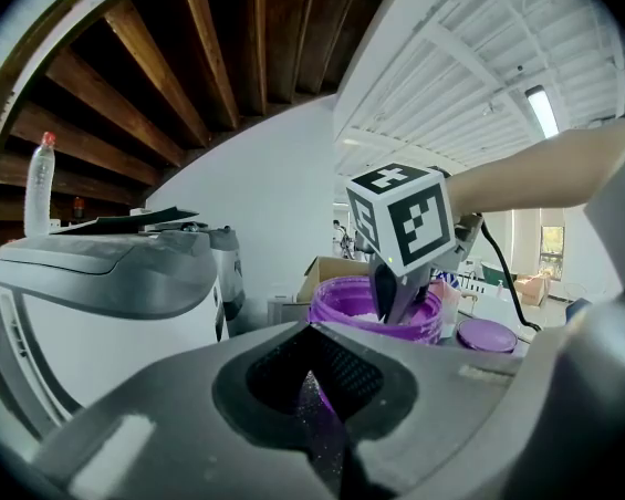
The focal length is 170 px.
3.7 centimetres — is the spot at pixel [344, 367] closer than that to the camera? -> no
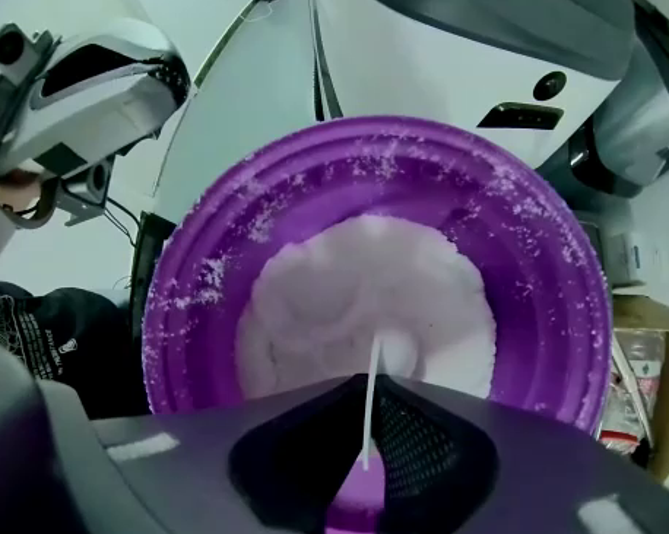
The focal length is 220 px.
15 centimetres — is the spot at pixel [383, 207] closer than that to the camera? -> yes
